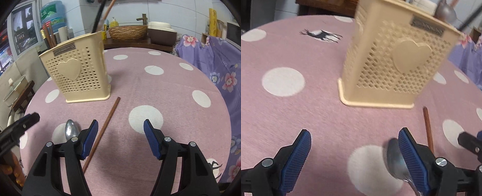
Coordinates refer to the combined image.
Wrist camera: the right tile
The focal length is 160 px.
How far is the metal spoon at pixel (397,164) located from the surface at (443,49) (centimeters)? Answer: 15.8 cm
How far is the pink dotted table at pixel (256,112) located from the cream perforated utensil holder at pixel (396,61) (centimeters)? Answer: 19.0 cm
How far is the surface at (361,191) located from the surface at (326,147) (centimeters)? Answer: 6.4 cm
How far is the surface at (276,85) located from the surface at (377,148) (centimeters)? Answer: 17.1 cm
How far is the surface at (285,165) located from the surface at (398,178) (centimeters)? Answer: 13.9 cm
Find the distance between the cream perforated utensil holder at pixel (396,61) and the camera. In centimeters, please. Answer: 18.8 cm
